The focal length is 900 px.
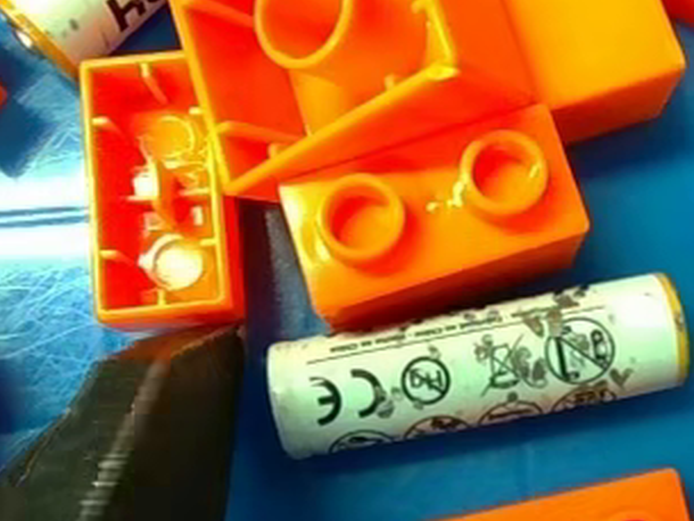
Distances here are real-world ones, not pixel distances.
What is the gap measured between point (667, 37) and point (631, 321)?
0.106 feet

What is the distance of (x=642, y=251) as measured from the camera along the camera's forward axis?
10.7 cm

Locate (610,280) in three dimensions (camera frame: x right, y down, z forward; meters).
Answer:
(0.032, 0.002, 0.107)

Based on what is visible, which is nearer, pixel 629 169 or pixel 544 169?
pixel 544 169

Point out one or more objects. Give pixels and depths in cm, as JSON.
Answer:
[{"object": "battery", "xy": [476, 365], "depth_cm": 9.4}]

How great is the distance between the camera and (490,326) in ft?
0.310

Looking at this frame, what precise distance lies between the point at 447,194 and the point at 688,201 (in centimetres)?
3.5

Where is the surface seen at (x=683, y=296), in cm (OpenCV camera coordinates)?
(4.1, 0.4, 10.5)

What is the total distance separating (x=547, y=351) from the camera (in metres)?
0.094

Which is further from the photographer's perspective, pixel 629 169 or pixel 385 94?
pixel 629 169

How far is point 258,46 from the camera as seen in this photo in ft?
0.343

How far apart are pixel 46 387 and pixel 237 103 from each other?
0.132ft

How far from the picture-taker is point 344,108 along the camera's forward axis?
3.75 inches

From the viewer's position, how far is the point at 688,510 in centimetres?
9.9

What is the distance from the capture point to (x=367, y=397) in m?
0.094

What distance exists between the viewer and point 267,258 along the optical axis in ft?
0.367
